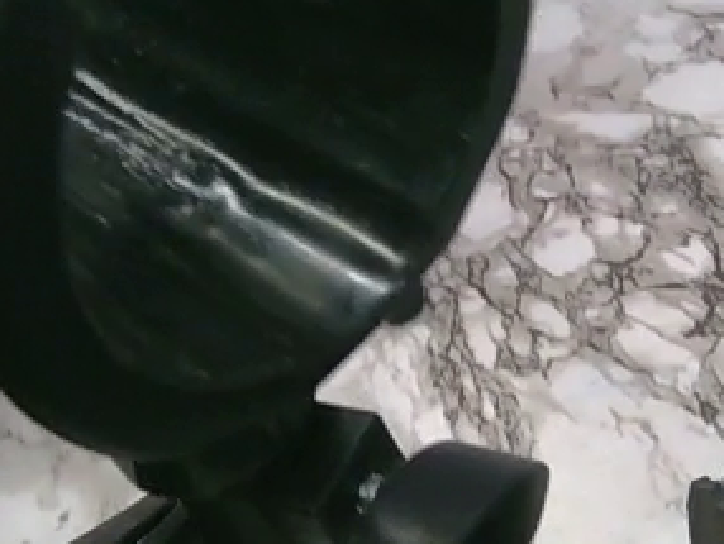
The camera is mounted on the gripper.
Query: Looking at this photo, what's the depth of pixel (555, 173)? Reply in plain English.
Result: Pixel (555, 173) has a depth from the camera of 15.0 in.
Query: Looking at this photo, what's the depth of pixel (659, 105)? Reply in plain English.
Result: Pixel (659, 105) has a depth from the camera of 15.3 in.
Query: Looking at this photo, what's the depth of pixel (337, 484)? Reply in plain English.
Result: Pixel (337, 484) has a depth from the camera of 4.2 in.
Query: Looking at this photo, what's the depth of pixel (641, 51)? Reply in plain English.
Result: Pixel (641, 51) has a depth from the camera of 16.5 in.
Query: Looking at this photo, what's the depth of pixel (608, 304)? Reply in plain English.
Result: Pixel (608, 304) has a depth from the camera of 12.6 in.
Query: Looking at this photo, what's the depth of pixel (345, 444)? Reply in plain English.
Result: Pixel (345, 444) has a depth from the camera of 4.3 in.
